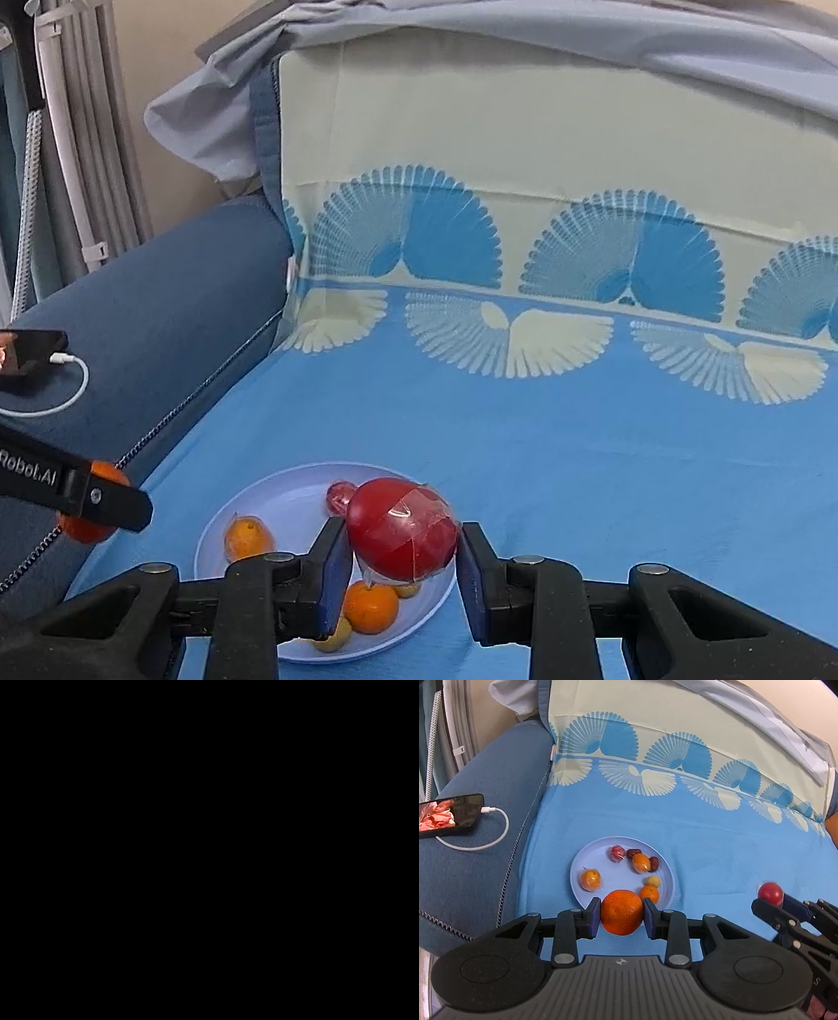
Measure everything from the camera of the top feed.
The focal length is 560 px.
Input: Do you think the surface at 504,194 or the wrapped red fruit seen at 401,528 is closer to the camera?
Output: I'd say the wrapped red fruit seen at 401,528.
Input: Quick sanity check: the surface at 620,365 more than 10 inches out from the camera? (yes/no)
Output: Yes.
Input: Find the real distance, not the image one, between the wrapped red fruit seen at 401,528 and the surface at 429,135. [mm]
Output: It comes to 676 millimeters.
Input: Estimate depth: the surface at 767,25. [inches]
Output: Its depth is about 21.9 inches.
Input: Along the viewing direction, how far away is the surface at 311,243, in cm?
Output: Looks like 78.3 centimeters.
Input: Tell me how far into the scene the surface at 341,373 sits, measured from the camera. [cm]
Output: Close to 66.8 centimeters.
